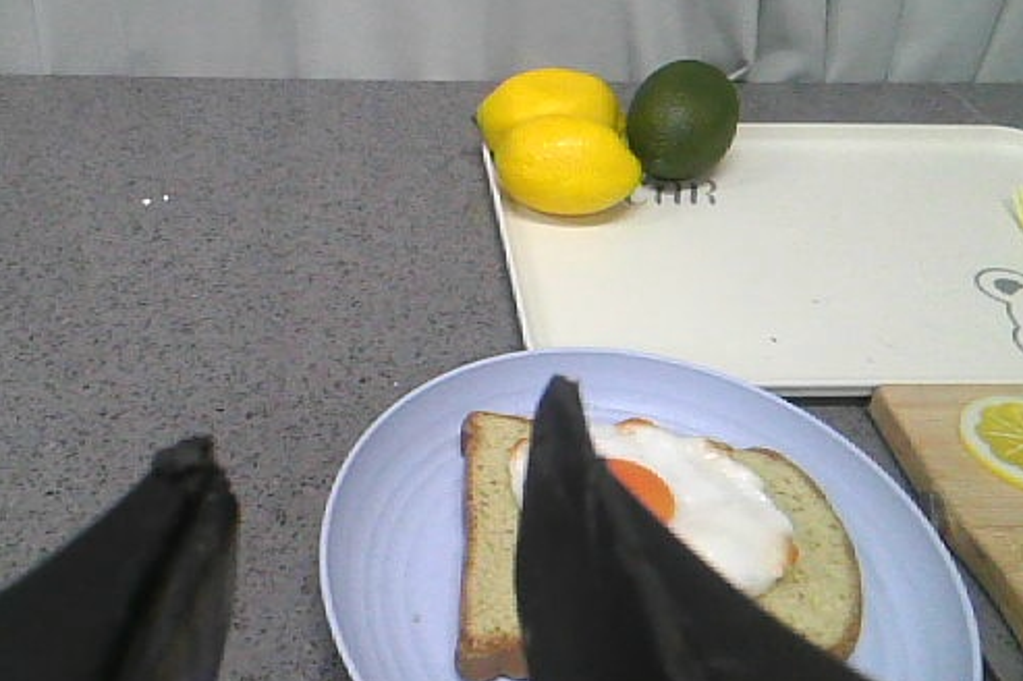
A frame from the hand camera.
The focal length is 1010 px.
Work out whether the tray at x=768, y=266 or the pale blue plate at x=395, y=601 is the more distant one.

The tray.

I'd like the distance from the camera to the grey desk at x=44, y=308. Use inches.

20.5 inches.

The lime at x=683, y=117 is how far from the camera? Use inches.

23.8 inches.

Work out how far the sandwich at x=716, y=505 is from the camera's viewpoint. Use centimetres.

37.6 centimetres.

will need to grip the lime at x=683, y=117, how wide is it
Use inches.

2.5 inches.

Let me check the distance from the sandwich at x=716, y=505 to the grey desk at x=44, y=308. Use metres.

0.337 metres.

